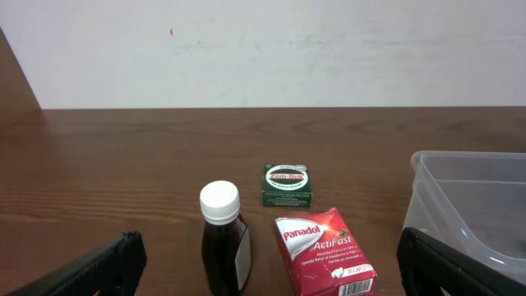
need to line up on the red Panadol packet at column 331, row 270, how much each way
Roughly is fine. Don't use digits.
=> Fifty-eight millimetres to the right; one hundred twenty-two millimetres down
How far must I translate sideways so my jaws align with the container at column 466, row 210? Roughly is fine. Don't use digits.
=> Two hundred eighteen millimetres to the right
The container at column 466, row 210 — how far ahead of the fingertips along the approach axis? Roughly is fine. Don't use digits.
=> One hundred fifty-seven millimetres
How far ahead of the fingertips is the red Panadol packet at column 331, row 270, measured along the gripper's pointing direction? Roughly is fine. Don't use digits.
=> Eighty-eight millimetres
